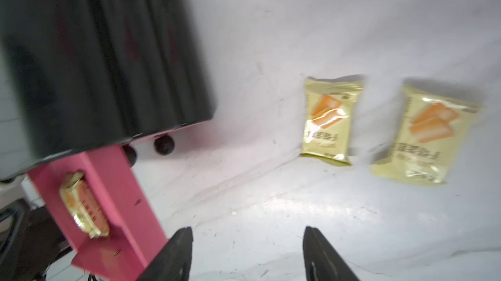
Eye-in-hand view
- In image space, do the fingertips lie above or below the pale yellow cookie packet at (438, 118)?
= below
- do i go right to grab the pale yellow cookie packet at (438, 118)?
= yep
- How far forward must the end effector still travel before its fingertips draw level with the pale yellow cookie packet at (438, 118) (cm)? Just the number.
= 8
